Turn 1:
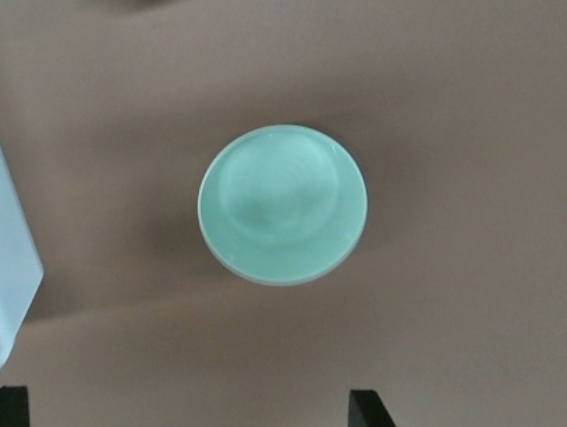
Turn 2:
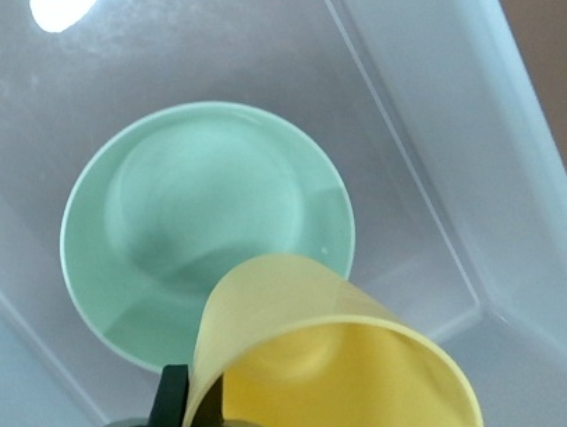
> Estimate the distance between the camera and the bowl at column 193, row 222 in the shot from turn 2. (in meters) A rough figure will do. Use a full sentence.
Looking through the camera, the bowl at column 193, row 222 in the shot from turn 2 is about 0.26 meters away.
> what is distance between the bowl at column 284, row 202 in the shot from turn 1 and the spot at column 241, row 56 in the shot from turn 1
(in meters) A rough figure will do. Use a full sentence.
From the bowl at column 284, row 202 in the shot from turn 1 to the spot at column 241, row 56 in the shot from turn 1 it is 0.12 meters.
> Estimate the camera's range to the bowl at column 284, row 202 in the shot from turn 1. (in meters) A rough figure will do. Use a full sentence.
Relative to the camera, the bowl at column 284, row 202 in the shot from turn 1 sits at a depth of 0.43 meters.
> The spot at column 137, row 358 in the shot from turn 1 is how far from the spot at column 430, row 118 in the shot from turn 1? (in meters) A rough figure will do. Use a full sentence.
The spot at column 137, row 358 in the shot from turn 1 lies at a distance from the spot at column 430, row 118 in the shot from turn 1 of about 0.32 meters.
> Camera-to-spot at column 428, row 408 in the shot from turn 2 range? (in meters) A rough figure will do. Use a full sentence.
Along the camera's viewing axis, the spot at column 428, row 408 in the shot from turn 2 is 0.17 meters out.
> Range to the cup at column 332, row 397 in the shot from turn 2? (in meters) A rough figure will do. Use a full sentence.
The cup at column 332, row 397 in the shot from turn 2 is at a depth of 0.21 meters.
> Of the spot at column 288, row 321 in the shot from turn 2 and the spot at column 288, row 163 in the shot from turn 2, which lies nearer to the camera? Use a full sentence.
When the spot at column 288, row 321 in the shot from turn 2 and the spot at column 288, row 163 in the shot from turn 2 are compared by distance to the camera, the closer is the spot at column 288, row 321 in the shot from turn 2.
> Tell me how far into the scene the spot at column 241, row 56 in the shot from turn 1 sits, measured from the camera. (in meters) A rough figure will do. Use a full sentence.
Seen from the camera, the spot at column 241, row 56 in the shot from turn 1 lies at a depth of 0.39 meters.
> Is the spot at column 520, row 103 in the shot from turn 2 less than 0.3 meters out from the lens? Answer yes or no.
yes
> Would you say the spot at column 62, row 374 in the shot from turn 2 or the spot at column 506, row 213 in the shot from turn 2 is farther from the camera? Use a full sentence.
Of the pair the spot at column 62, row 374 in the shot from turn 2 and the spot at column 506, row 213 in the shot from turn 2, the one farther out is the spot at column 62, row 374 in the shot from turn 2.
